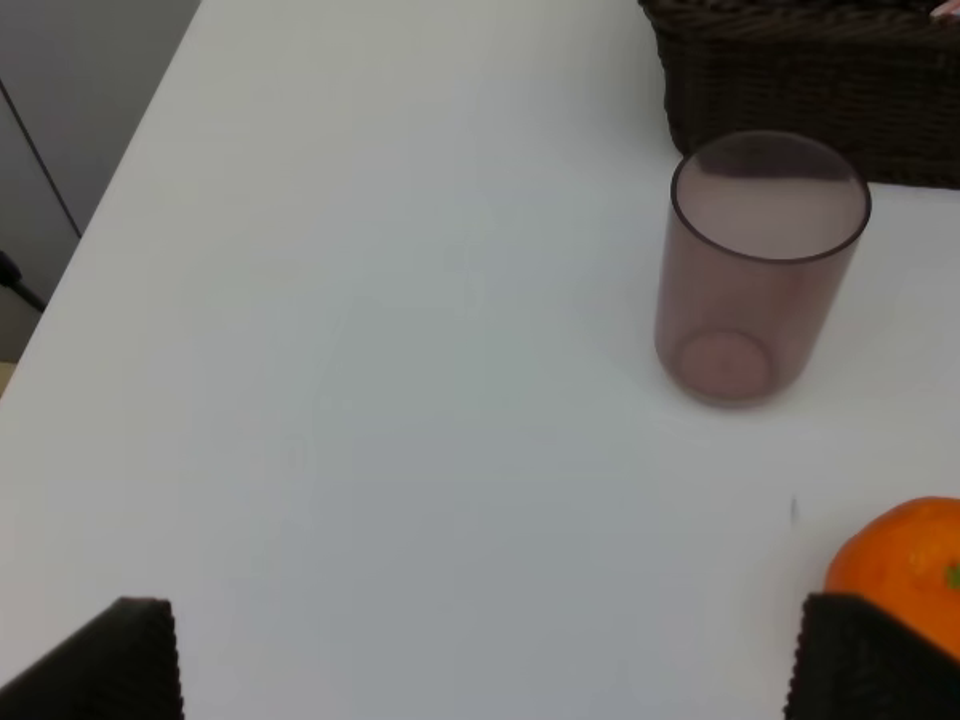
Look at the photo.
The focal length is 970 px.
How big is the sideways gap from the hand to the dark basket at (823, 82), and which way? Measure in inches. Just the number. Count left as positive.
-5.6
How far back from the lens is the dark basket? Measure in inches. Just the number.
15.4
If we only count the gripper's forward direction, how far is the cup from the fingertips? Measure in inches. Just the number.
7.8
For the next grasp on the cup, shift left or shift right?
right
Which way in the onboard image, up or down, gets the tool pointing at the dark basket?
up
